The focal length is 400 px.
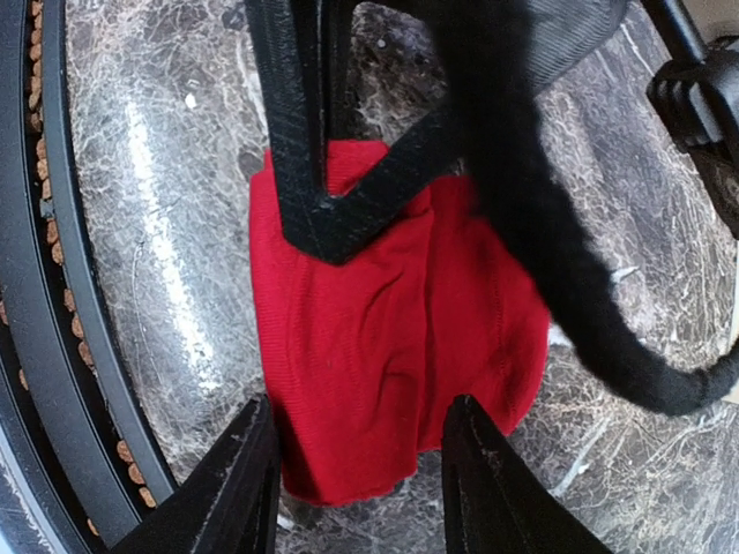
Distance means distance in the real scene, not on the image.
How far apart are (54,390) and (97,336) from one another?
1.02 inches

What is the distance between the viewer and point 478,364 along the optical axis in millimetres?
110

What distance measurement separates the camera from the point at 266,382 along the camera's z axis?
9.3 cm

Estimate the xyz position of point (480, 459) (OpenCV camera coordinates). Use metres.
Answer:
(0.019, 0.029, 0.056)

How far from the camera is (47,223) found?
0.333 feet

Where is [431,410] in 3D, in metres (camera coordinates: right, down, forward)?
(0.021, 0.037, 0.106)

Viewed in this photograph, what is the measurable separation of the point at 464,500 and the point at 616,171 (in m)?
0.133

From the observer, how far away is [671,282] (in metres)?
0.134

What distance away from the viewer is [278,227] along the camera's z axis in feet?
0.298

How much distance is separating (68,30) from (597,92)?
0.672ft

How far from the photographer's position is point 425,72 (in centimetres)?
11.7

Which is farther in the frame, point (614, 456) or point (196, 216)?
point (614, 456)

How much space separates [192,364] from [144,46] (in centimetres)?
10.3

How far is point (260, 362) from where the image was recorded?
10.7 cm

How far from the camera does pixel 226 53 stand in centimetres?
10.6

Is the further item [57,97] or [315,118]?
[57,97]
